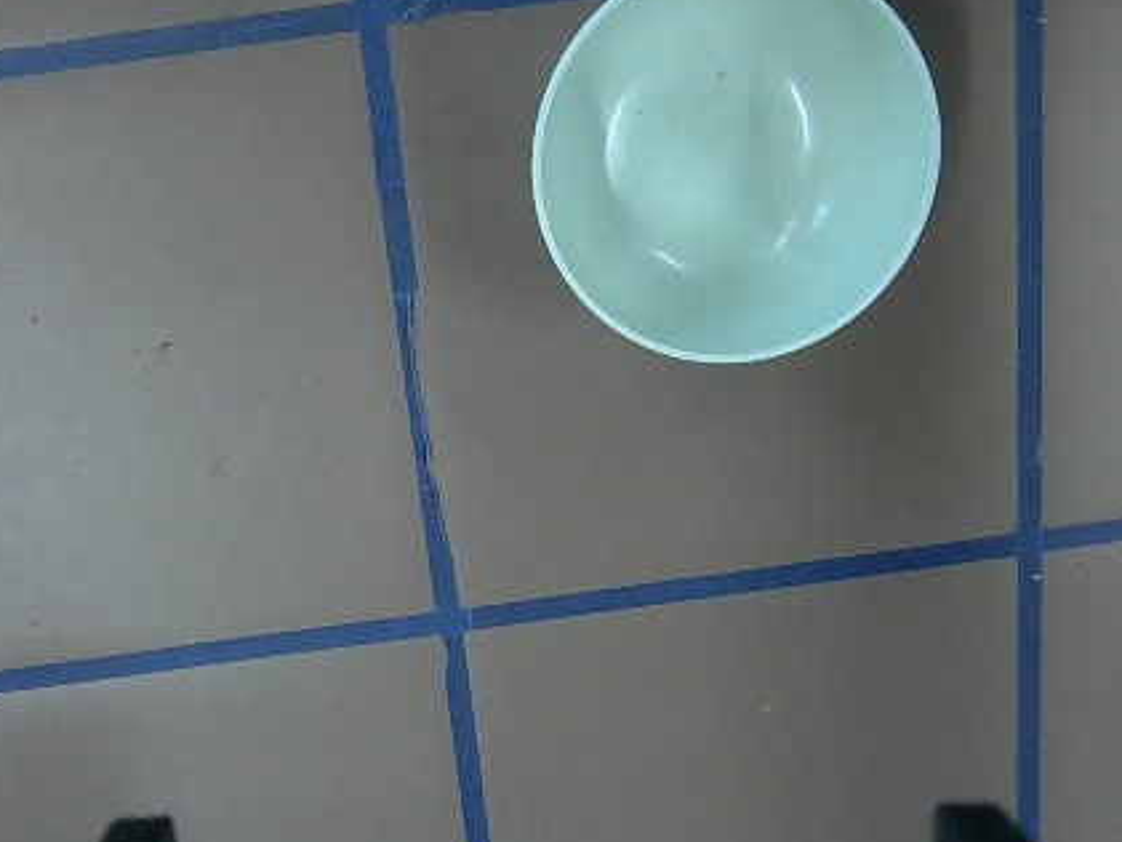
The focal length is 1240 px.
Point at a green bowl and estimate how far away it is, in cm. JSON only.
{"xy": [736, 137], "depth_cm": 46.0}
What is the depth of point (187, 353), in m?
0.478
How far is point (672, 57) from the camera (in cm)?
45.0
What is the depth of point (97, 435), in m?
0.485
